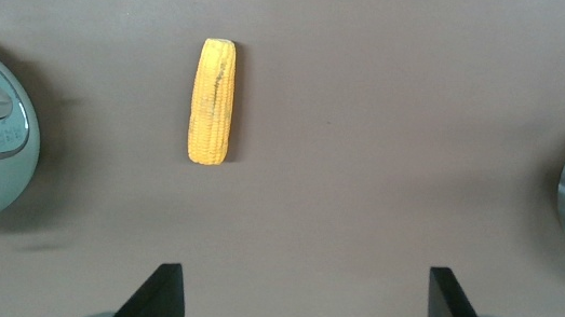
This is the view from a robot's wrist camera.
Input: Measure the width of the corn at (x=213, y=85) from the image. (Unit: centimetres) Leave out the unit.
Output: 4.5
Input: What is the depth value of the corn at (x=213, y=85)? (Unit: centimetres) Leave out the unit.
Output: 48.9
